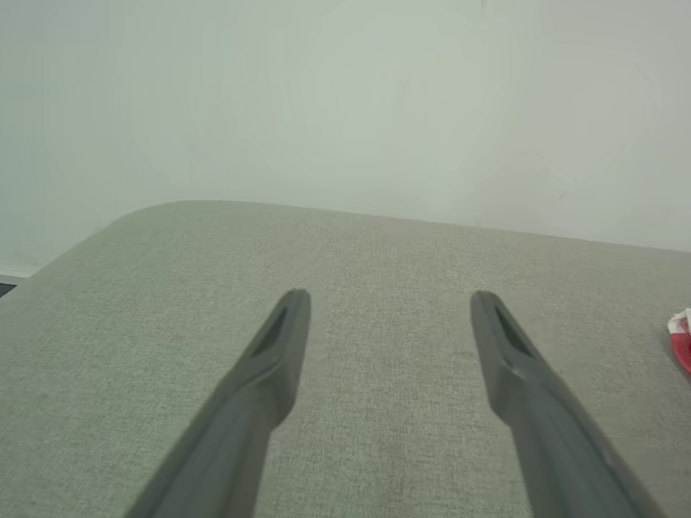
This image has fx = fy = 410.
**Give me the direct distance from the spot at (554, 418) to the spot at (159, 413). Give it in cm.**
Estimated: 22.2 cm.

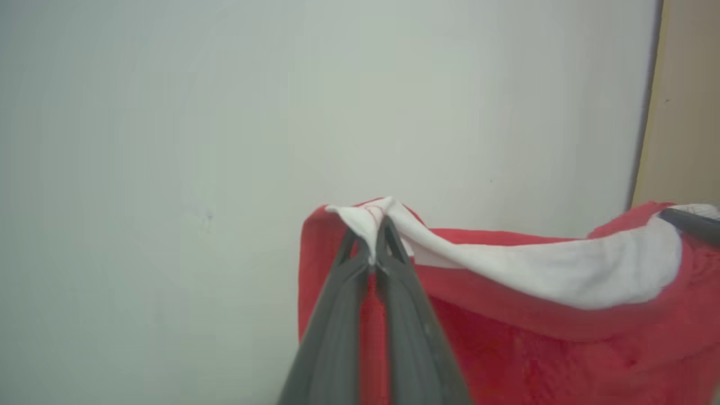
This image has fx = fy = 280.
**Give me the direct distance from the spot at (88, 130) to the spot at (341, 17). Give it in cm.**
Estimated: 37.8 cm.

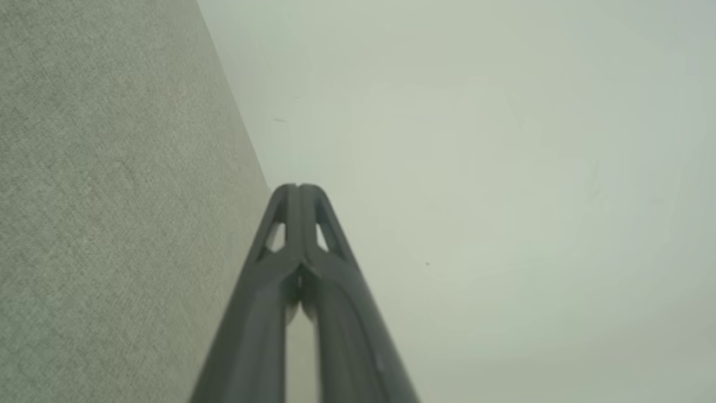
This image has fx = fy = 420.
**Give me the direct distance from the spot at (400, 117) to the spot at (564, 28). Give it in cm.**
Estimated: 25.1 cm.

